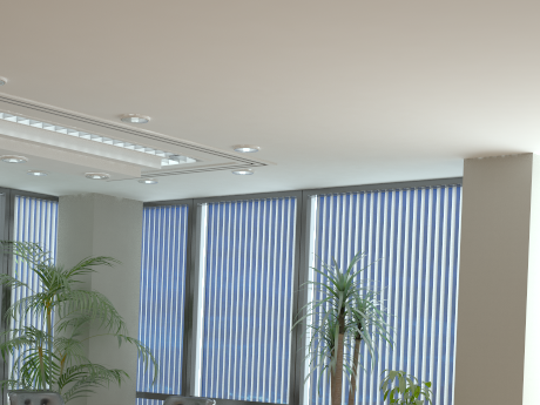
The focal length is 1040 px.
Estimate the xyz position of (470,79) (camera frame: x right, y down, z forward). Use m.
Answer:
(1.18, -0.72, 6.44)

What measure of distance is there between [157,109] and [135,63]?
1.21 metres

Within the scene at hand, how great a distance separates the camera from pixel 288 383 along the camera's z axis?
35.9ft

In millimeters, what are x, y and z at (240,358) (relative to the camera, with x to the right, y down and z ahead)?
(-328, 1731, 11427)

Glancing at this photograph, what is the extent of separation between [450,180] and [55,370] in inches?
183

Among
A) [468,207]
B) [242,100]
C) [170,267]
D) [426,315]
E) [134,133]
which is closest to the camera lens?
[242,100]

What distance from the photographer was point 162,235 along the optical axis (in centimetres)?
1236

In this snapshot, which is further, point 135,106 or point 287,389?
point 287,389

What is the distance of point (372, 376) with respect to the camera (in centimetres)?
1034

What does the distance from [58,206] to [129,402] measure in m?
2.47

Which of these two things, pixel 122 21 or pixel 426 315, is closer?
pixel 122 21

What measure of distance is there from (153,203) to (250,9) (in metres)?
7.25

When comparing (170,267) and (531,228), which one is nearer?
(531,228)

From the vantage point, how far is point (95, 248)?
11.7 meters

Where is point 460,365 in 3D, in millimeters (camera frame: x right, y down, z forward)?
(1608, 1377, 8771)

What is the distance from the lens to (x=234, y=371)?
37.6 ft

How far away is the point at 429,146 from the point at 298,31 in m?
3.20

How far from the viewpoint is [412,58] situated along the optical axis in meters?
6.01

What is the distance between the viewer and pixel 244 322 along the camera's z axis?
1145cm

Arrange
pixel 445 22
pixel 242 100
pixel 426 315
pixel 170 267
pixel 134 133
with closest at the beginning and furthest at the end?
pixel 445 22, pixel 242 100, pixel 134 133, pixel 426 315, pixel 170 267

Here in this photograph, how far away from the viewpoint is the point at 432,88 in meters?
6.68

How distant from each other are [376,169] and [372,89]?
9.80 feet

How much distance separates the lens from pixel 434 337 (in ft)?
33.0
